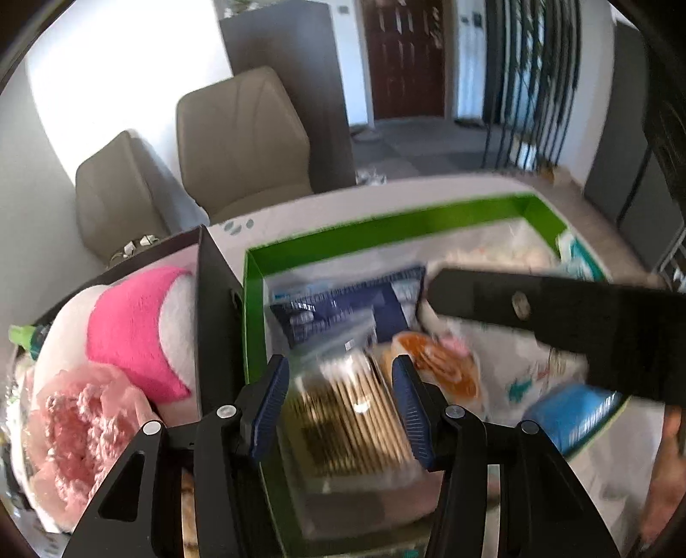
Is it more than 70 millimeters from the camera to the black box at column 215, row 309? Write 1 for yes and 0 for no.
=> 1
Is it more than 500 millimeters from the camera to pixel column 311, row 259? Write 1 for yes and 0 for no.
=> 0
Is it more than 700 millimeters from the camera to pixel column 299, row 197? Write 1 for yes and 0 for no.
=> 1
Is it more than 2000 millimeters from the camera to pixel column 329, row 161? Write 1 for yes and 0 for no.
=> 0
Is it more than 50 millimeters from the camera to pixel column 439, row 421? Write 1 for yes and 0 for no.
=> 1
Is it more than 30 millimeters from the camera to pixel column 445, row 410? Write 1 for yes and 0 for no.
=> 1
